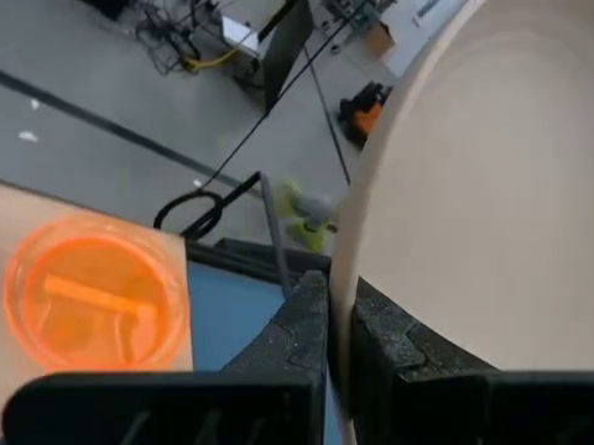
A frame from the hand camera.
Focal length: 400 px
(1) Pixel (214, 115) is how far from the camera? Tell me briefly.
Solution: The depth at pixel (214, 115) is 2.37 metres.
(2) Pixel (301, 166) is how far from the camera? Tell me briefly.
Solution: The depth at pixel (301, 166) is 2.82 metres.
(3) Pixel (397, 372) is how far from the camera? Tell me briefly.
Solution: The depth at pixel (397, 372) is 0.06 metres.
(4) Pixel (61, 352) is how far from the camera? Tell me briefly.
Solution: The depth at pixel (61, 352) is 0.30 metres.
